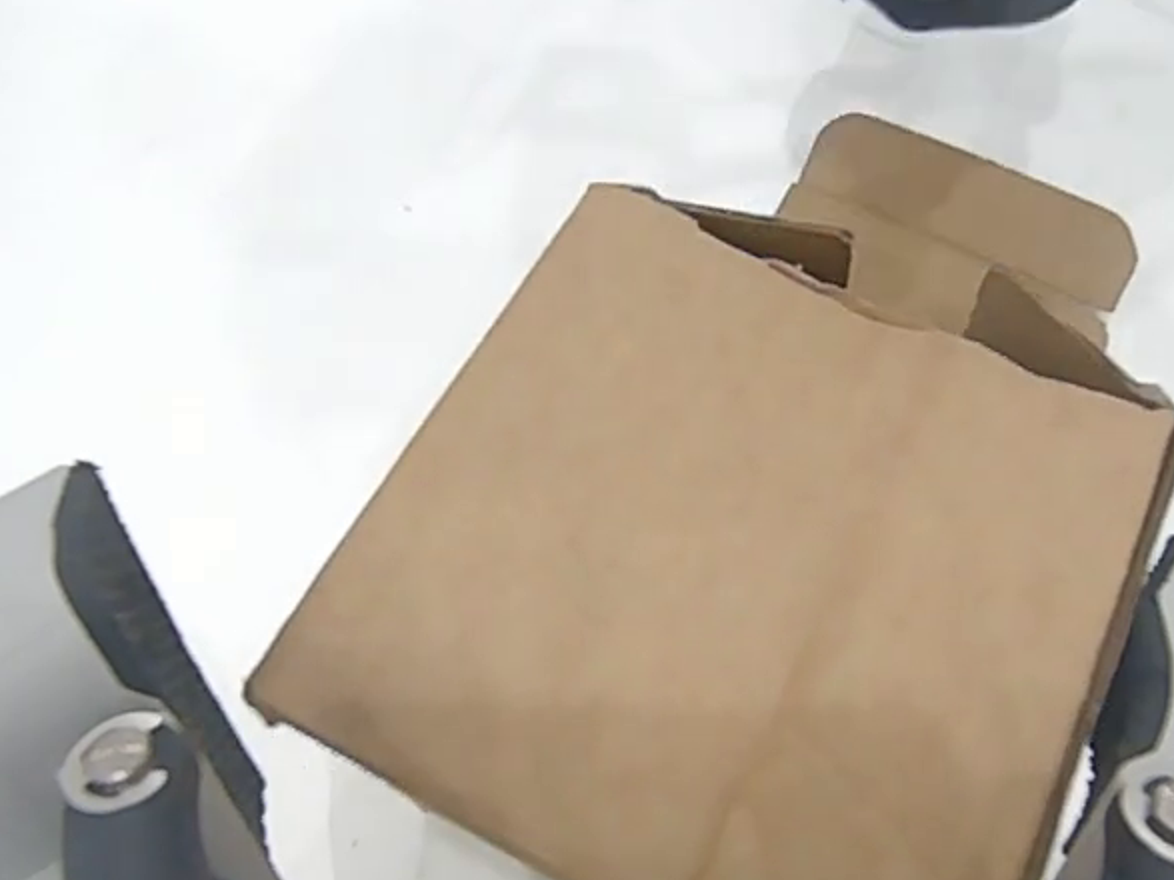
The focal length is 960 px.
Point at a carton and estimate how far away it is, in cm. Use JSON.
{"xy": [747, 585], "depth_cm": 10.3}
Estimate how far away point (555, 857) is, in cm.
9.1
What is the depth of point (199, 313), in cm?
22.0
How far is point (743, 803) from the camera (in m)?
0.093
